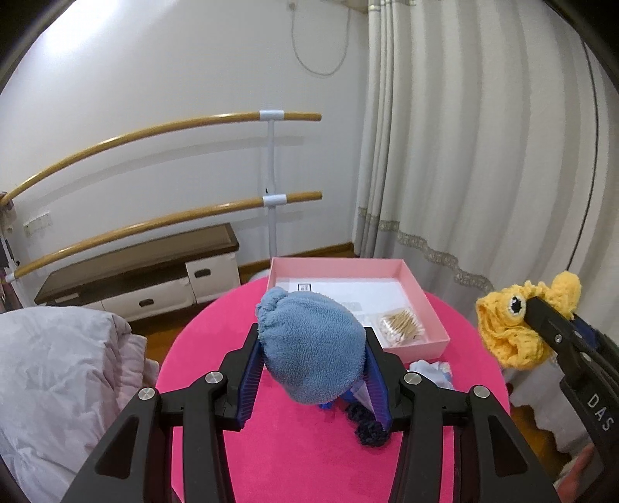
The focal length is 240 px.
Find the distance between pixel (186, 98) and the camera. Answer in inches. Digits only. 37.7
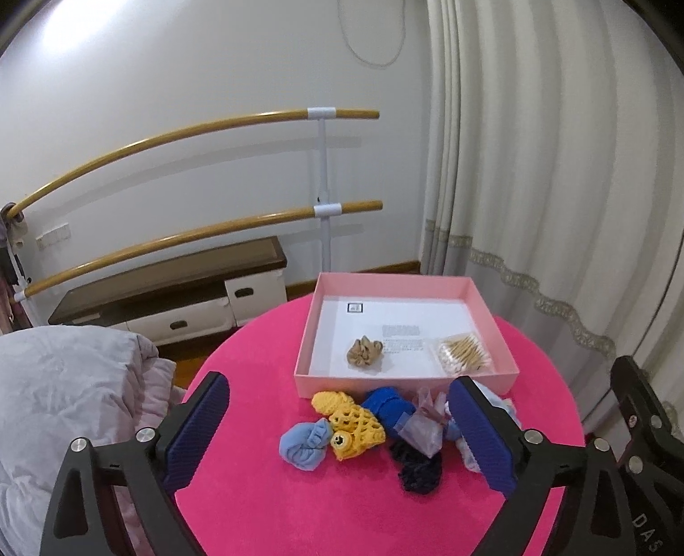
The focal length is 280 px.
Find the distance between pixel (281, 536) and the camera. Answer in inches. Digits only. 8.4
